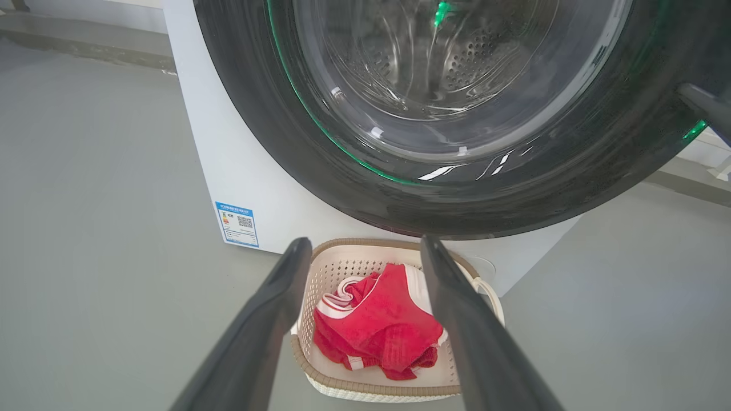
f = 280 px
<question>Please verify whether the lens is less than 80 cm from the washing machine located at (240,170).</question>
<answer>Yes.</answer>
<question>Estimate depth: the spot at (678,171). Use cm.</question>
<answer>108.9 cm.</answer>
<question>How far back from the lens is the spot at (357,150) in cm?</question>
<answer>37.0 cm.</answer>
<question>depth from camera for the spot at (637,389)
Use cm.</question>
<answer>50.2 cm.</answer>
